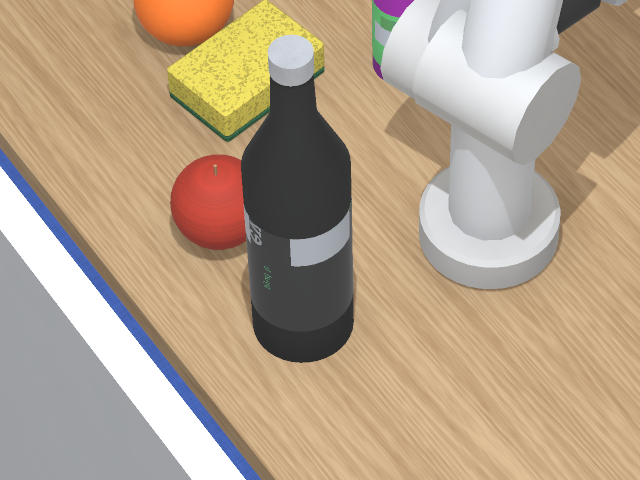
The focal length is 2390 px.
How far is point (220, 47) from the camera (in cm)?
191.7
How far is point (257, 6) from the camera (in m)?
1.94
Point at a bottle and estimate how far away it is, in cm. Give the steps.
Position in the image: (298, 216)
Edges: (243, 200), (351, 197)
Size in pixels = √((351 − 243)² + (200 − 197)²) = 108 px
Real size ≈ 7.5 cm
Distance from the camera = focal length × real size / size in pixels = 2390 × 7.5 / 108 = 166.0 cm
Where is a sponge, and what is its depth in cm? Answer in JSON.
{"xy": [235, 71], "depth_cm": 190.1}
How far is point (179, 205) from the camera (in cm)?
179.9
